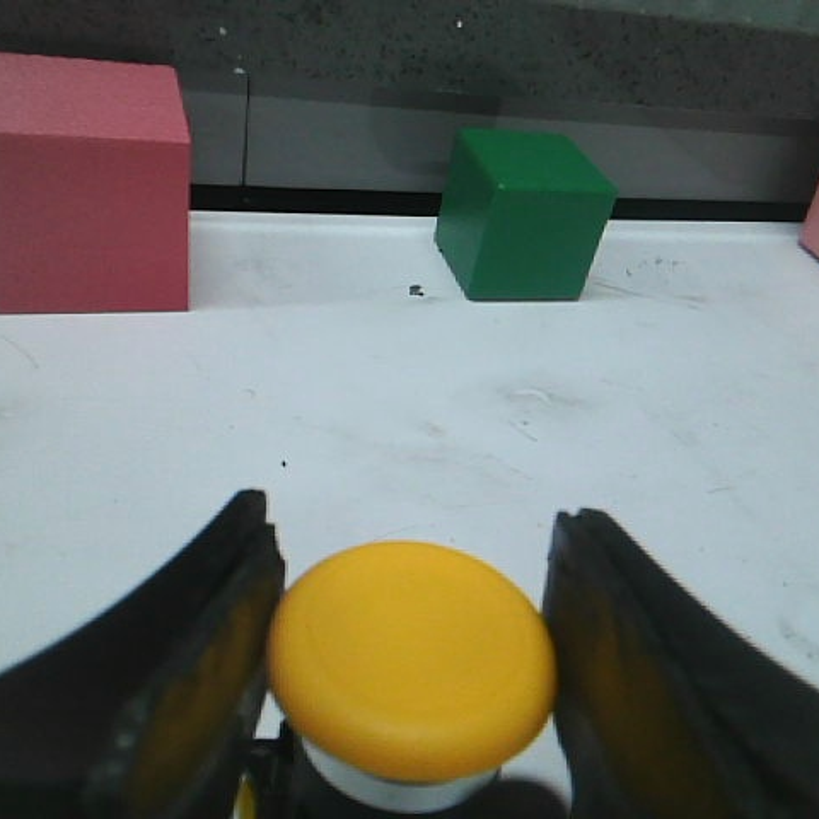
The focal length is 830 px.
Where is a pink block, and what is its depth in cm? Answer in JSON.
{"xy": [77, 144], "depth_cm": 23.6}
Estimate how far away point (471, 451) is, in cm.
25.3
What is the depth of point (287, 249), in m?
0.326
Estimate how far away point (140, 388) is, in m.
0.248
